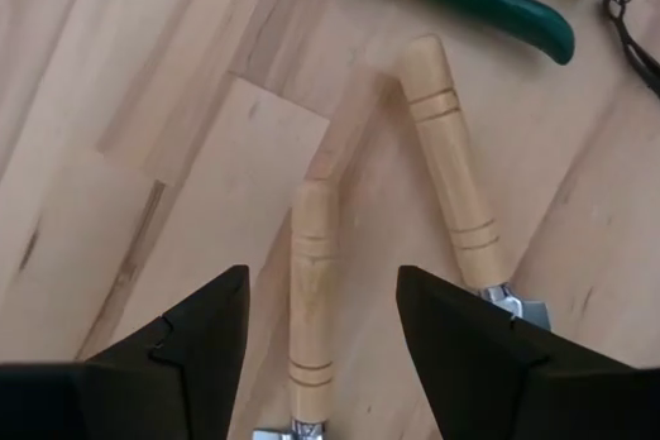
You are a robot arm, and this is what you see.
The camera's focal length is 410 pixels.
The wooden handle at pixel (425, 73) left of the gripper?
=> nope
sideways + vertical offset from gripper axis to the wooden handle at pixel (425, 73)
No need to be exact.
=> 4 centimetres to the right / 5 centimetres up
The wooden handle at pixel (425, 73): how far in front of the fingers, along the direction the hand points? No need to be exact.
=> 5 centimetres
